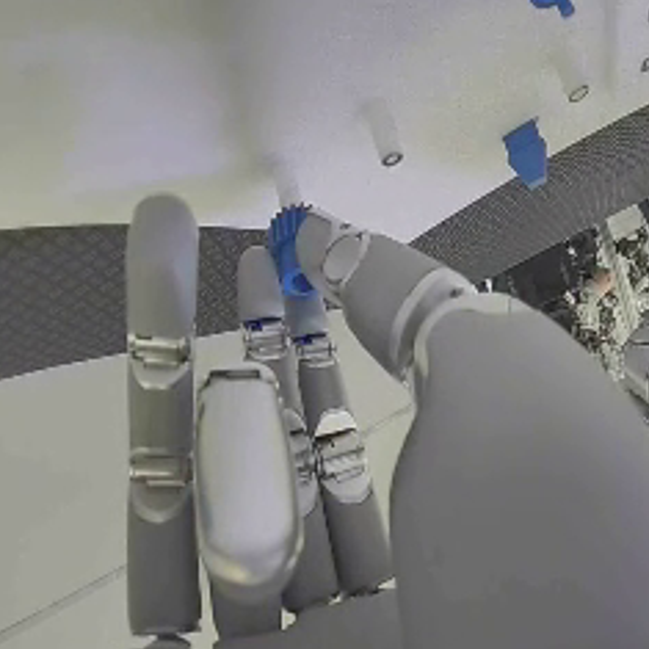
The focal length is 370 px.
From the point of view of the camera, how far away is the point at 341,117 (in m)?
0.122

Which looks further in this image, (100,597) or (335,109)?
(100,597)

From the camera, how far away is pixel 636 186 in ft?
1.062

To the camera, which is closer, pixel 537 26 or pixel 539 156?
pixel 537 26

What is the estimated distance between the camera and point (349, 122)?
0.411ft

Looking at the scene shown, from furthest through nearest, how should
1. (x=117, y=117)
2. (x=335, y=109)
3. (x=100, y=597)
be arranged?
(x=100, y=597) > (x=335, y=109) > (x=117, y=117)

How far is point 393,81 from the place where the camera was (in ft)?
0.369

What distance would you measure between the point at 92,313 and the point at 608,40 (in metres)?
0.243

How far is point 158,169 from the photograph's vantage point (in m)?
0.110

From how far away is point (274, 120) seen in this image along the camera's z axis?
0.371ft

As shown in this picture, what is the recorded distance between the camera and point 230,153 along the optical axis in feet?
0.390

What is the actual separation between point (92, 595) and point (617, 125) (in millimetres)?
1206

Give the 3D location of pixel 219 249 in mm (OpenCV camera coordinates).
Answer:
(-49, -28, 174)

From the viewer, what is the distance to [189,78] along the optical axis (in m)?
0.087

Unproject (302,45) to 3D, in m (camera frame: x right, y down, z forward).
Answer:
(-0.008, -0.058, 0.090)

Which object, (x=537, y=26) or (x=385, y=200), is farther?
(x=385, y=200)

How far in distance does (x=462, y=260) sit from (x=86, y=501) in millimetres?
1019

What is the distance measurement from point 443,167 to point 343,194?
0.171 feet

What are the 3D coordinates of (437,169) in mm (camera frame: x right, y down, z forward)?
(54, -63, 176)

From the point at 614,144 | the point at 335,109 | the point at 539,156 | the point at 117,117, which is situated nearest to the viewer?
the point at 117,117

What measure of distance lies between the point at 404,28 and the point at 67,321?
6.93 inches

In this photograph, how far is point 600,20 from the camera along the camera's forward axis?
91mm

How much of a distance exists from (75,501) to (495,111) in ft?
3.619
